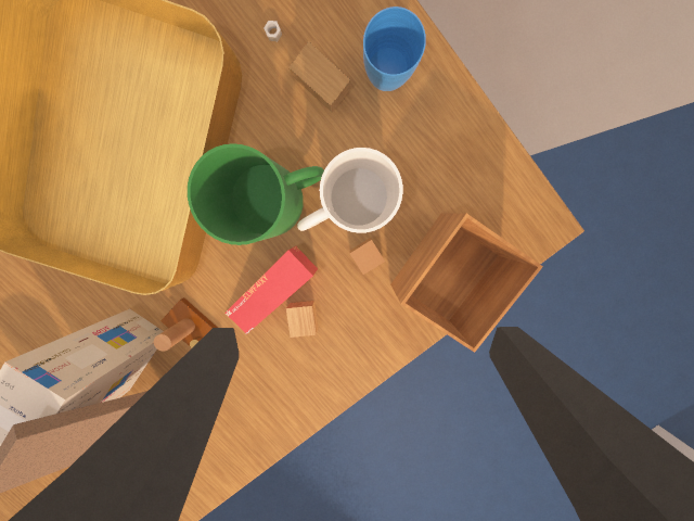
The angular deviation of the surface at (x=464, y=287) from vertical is 89 degrees.
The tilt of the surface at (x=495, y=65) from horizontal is 90 degrees.
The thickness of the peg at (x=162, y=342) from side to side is 2.0 cm.
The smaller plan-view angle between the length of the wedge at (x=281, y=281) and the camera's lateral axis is 43 degrees.
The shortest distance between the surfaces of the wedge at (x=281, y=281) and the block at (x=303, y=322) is 0.8 cm.
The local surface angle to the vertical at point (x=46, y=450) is 29 degrees.
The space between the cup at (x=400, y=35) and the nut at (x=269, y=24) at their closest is 9.9 cm.
